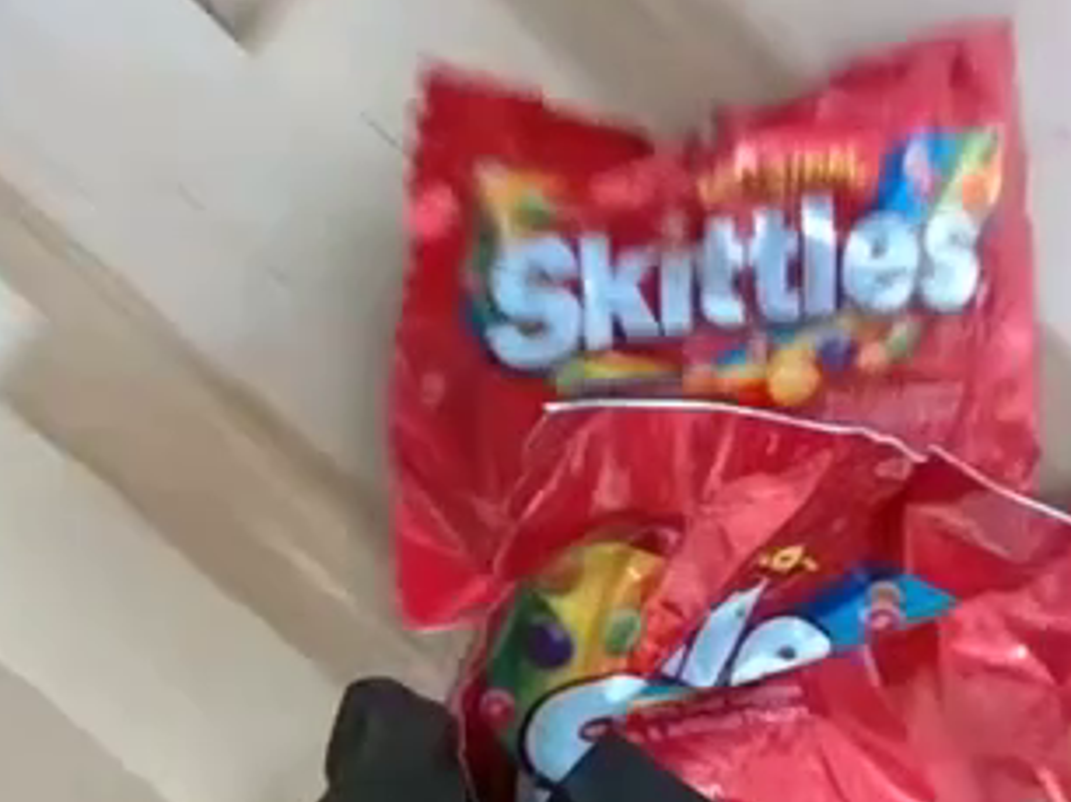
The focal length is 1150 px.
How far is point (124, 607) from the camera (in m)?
0.167
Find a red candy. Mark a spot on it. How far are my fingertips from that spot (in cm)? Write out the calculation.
Where the fingertips would meet: pixel (506, 746), depth ~ 10.9 cm
Red candy: pixel (778, 267), depth ~ 12.5 cm
Forward = object depth - fingertip depth = 12.5 - 10.9 = 1.6 cm
Right of the fingertips ~ 3.2 cm
Down from the fingertips ~ -5.0 cm
Total distance = sqrt(forward**2 + right**2 + down**2) = sqrt(1.6**2 + 3.2**2 + (-5.0)**2) = 6.1 cm
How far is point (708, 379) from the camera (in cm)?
12.8
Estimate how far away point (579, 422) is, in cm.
12.9
